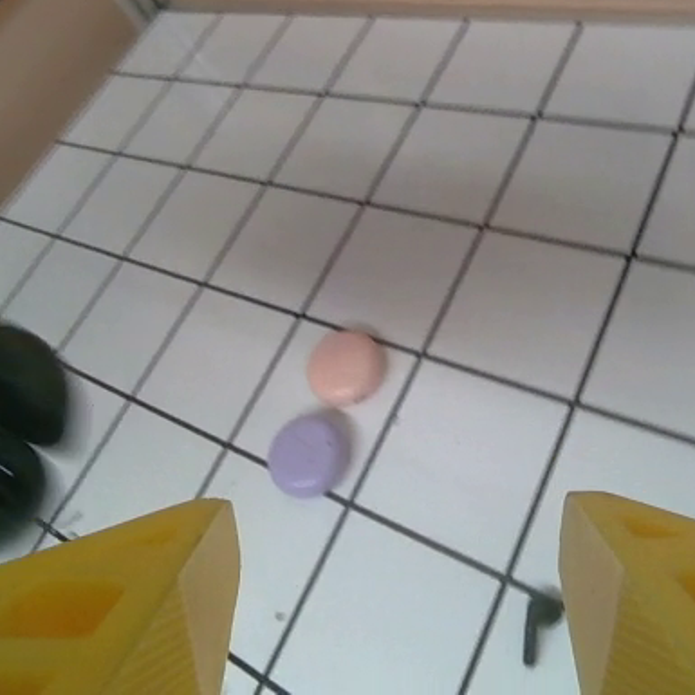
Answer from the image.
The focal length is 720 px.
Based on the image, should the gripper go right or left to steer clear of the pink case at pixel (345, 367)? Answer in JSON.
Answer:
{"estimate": "right"}
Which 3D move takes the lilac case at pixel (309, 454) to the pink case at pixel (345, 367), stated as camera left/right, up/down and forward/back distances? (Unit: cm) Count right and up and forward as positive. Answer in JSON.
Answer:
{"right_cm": 2.0, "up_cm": 4.7, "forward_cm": 2.5}
